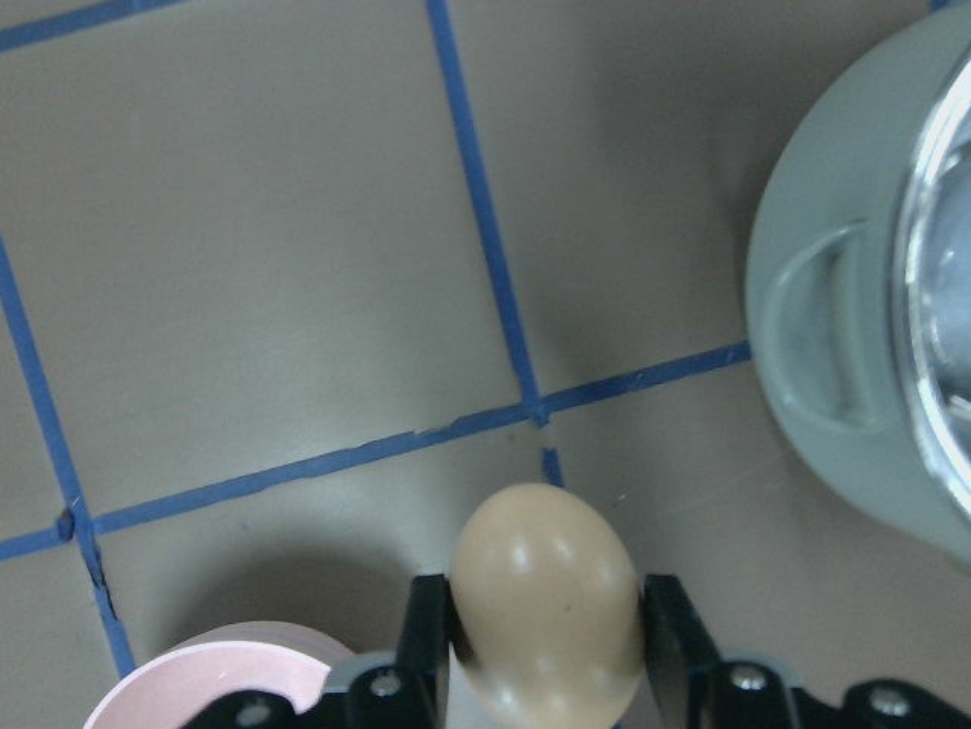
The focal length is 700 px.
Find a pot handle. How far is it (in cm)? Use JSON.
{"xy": [821, 318], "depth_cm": 25.5}
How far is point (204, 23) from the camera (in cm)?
33.9
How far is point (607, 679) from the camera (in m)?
0.143
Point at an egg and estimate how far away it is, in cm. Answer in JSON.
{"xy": [543, 577], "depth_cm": 14.4}
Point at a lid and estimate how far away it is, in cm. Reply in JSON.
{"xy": [935, 186], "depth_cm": 22.6}
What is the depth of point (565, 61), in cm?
34.7
